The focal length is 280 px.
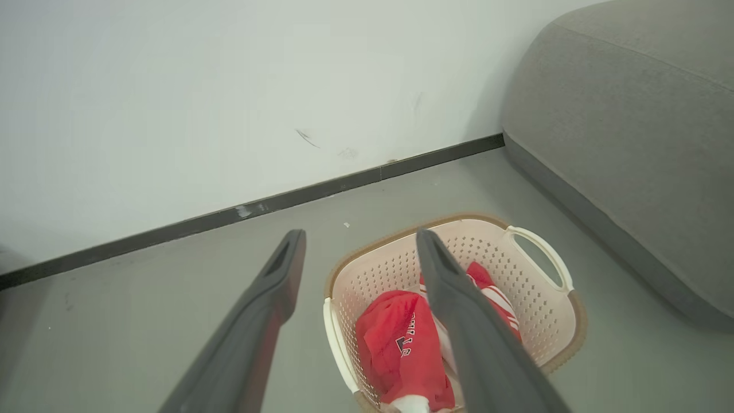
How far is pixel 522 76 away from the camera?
52.7cm

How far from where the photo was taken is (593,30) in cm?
41.2

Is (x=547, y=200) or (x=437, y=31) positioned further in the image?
(x=547, y=200)

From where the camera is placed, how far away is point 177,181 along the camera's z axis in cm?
56.7

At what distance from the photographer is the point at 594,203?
17.56 inches

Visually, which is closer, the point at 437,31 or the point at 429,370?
the point at 429,370

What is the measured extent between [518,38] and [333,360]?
69.2 cm

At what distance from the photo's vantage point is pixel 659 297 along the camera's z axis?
0.439m

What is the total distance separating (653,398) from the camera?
34.8 centimetres

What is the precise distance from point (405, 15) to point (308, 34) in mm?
170

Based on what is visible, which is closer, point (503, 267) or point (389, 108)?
point (503, 267)

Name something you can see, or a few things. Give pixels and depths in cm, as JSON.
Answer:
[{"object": "plain garment", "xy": [395, 345], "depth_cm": 33.8}, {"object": "basket", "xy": [538, 310], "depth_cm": 36.7}]

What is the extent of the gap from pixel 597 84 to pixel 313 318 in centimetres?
57.6

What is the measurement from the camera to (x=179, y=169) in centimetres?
55.1

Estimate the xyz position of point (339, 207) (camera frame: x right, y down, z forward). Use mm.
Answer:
(-62, 20, 670)

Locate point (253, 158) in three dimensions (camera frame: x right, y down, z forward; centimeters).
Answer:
(-23.2, -8.5, 58.1)

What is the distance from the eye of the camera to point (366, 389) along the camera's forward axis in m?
0.295

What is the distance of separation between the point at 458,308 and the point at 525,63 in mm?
594
